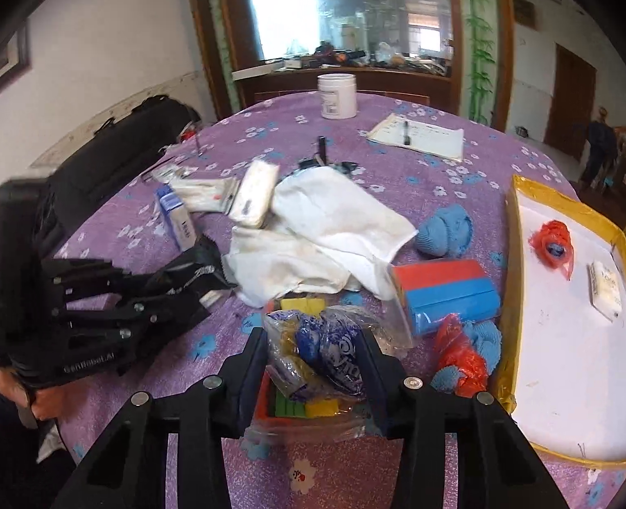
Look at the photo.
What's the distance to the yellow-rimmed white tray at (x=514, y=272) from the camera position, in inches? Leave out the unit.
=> 6.1
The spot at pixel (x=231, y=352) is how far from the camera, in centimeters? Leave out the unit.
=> 16.4
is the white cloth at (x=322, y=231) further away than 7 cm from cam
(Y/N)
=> Y
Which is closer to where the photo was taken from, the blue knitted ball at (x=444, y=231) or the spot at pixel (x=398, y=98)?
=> blue knitted ball at (x=444, y=231)
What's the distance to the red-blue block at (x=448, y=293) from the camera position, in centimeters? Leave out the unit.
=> 15.9
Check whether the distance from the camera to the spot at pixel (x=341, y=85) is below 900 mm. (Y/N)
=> Y
